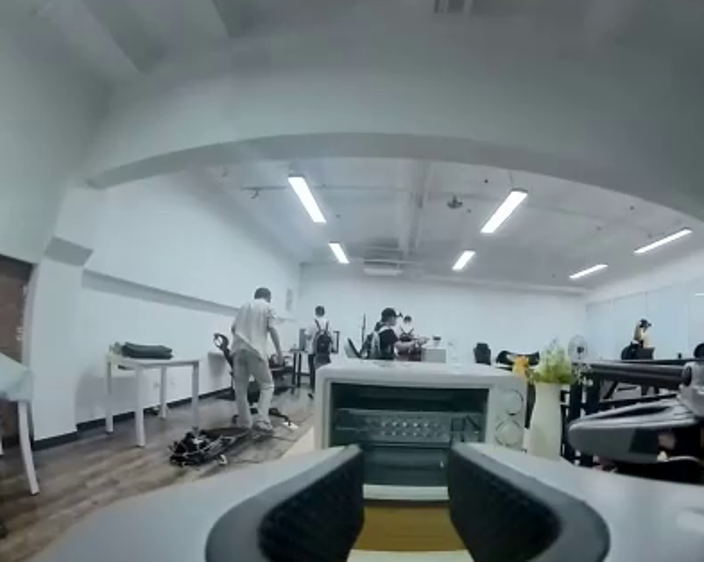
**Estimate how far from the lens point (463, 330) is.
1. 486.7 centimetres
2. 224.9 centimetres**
1

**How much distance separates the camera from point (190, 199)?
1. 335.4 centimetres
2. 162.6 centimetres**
1

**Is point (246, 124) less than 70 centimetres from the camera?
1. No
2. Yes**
1

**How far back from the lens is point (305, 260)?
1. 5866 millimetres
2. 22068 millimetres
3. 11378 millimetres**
1

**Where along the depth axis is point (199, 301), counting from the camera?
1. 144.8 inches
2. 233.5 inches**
1

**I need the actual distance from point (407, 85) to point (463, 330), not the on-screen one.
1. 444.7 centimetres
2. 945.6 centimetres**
1

